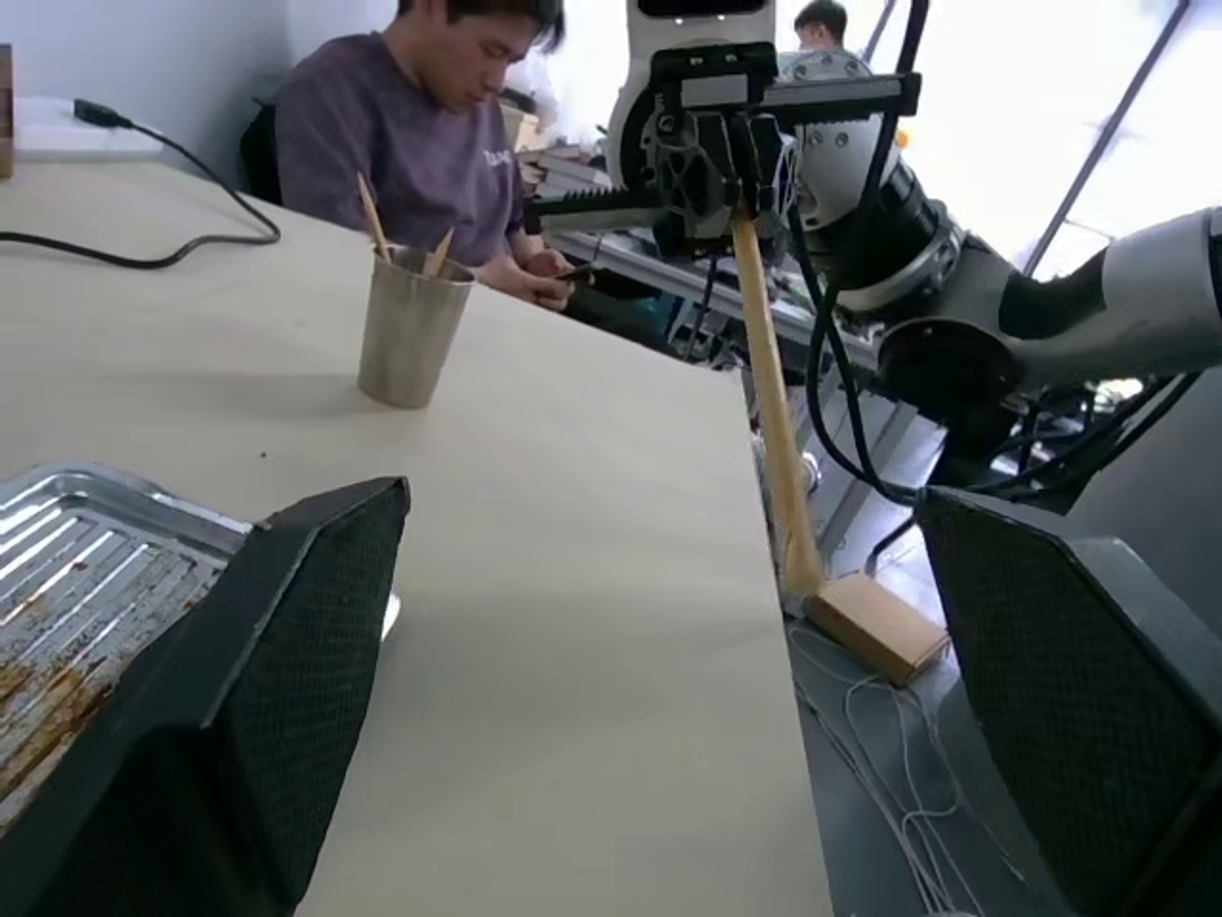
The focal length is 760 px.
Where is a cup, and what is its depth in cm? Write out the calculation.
Location: (413, 316)
Edge pixels: (377, 399), (429, 255)
Size in pixels = √((429 − 377)² + (399 − 255)²) = 153 px
Actual size ≈ 9.7 cm
Distance from the camera = focal length × actual size / size in pixels = 760 × 9.7 / 153 = 48.2 cm
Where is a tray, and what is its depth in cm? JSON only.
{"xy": [107, 558], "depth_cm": 25.8}
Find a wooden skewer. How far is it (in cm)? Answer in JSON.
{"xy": [770, 390], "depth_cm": 18.2}
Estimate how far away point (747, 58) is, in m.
0.239
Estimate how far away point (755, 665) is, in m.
0.352
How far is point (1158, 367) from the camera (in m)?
0.325
